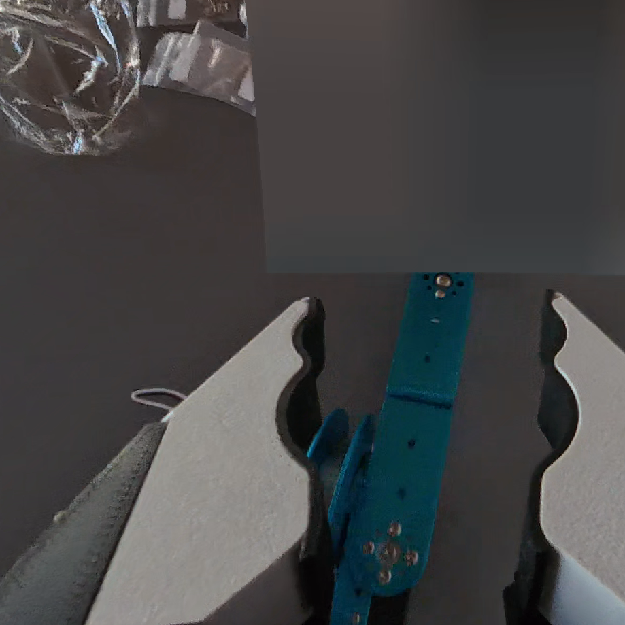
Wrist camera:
How far back from the lens is the point at (513, 404)? Answer: 10.2 in.
Could you check if the point at (501, 504) is closer to the camera than 19 in? True or false? Answer: True.
Tell me whether the point at (463, 568) is closer to the camera than the point at (166, 163). True or false? Answer: True.
